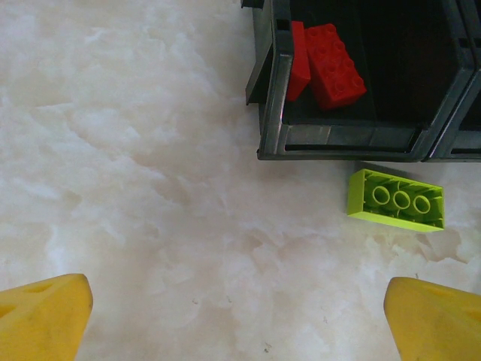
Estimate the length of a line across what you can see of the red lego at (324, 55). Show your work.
Actual span ≈ 6.4 cm
Edge pixels: (312, 28), (346, 104)
Span in the image = √((346 − 312)² + (104 − 28)²) = 83 px
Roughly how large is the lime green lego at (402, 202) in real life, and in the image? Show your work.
Actual span ≈ 6.7 cm
Edge pixels: (349, 191), (444, 211)
Span in the image = √((444 − 349)² + (211 − 191)²) = 97 px
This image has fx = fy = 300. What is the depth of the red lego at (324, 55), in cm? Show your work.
Distance = focal length × actual span / span in the image = 300 × 6.4 / 83 = 23.1 cm
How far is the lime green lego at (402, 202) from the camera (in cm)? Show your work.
Distance = focal length × actual span / span in the image = 300 × 6.7 / 97 = 20.7 cm
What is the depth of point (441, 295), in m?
0.08
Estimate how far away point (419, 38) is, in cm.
19.8
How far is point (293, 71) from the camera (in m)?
0.20
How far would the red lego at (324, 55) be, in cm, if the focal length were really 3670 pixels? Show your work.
Distance = focal length × actual span / span in the image = 3670 × 6.4 / 83 = 283.0 cm
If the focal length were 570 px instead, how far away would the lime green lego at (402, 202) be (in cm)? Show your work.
Distance = focal length × actual span / span in the image = 570 × 6.7 / 97 = 39.4 cm
